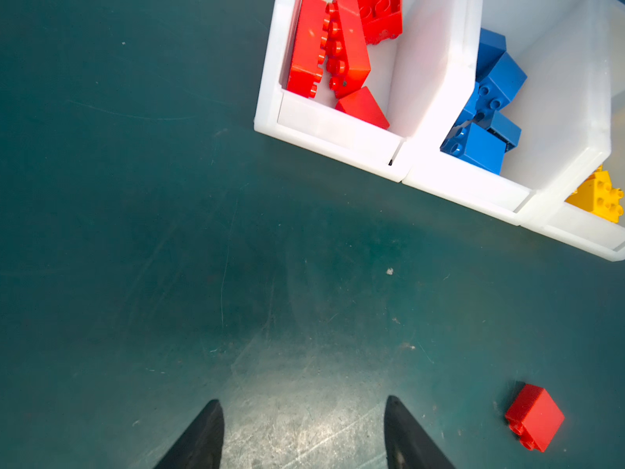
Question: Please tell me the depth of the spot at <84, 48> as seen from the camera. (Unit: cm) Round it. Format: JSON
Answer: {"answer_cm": 19}

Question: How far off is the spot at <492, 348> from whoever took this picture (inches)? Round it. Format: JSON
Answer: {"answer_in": 9}

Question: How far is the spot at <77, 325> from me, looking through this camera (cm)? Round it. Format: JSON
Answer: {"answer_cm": 16}

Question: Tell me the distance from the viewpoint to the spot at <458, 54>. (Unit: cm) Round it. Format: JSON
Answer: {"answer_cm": 18}

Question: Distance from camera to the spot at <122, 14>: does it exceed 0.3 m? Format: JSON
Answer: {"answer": false}

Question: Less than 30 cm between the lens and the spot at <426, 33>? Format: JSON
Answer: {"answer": true}

